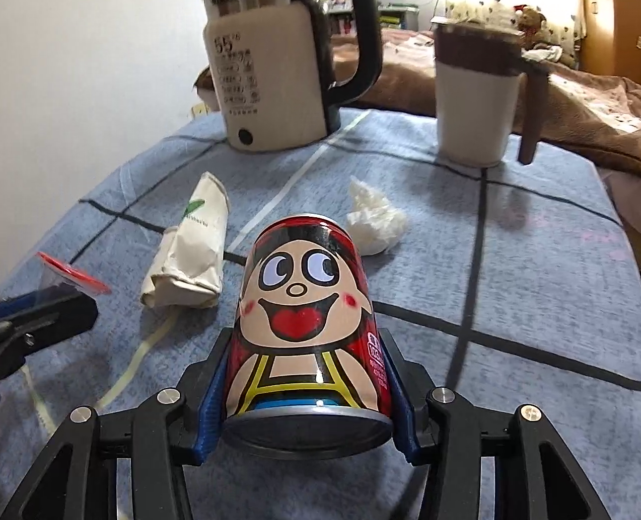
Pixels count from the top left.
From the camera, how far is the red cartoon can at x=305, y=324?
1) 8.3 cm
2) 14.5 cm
1
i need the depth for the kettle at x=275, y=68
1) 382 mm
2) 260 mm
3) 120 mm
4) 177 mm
2
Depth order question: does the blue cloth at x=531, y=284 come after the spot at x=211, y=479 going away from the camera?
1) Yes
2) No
1
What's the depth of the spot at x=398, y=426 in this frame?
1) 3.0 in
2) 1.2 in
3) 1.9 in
1
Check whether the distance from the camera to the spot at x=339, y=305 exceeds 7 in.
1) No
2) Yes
1
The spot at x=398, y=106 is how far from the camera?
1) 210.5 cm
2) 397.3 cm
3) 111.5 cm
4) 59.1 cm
4
